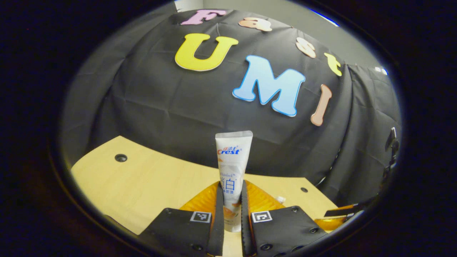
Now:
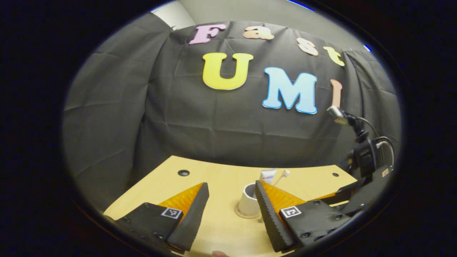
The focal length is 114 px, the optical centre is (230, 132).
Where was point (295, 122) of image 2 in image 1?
[267, 122]
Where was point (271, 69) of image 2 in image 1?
[254, 58]
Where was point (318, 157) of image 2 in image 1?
[286, 165]
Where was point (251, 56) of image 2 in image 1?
[236, 41]
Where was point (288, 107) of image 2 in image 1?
[263, 102]
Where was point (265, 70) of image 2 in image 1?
[247, 57]
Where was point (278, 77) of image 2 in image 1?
[260, 67]
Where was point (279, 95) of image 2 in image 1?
[254, 86]
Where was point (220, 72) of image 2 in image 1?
[195, 52]
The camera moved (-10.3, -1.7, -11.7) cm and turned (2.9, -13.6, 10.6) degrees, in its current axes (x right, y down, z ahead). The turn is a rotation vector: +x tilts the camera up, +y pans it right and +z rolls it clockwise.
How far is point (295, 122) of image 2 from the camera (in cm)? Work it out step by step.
In image 1: (267, 122)
Lens distortion: too large to triangulate
Estimated depth ~ 70.8 cm
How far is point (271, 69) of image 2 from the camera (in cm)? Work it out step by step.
In image 1: (254, 58)
Lens distortion: too large to triangulate
Estimated depth ~ 65.5 cm
